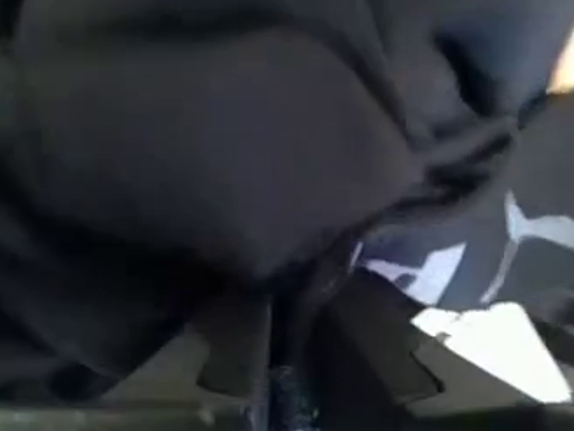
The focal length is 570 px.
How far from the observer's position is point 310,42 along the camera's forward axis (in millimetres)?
95

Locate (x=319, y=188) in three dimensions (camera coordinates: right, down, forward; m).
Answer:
(0.005, -0.005, 0.096)

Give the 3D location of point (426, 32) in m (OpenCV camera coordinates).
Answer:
(0.024, -0.032, 0.101)

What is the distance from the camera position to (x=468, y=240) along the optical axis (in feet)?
0.37

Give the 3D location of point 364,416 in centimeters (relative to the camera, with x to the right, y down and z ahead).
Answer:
(1.0, 2.6, 7.7)

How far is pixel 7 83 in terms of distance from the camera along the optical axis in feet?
0.30

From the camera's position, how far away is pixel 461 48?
0.344 feet

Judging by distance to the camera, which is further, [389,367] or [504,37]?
[504,37]

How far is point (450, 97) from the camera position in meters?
0.11

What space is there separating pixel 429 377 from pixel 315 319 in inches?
1.11

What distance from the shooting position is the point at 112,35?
0.09 m

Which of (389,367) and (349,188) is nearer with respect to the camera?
(389,367)

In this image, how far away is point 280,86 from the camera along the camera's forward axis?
3.68 inches

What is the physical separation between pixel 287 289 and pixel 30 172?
4.9 centimetres

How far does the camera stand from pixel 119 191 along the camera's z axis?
9.4 centimetres

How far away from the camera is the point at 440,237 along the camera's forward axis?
0.349ft

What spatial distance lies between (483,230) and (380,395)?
0.06 metres

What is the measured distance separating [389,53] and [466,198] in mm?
30

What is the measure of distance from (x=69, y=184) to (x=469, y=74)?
0.08m

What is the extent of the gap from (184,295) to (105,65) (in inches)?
1.69

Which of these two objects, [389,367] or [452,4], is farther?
[452,4]
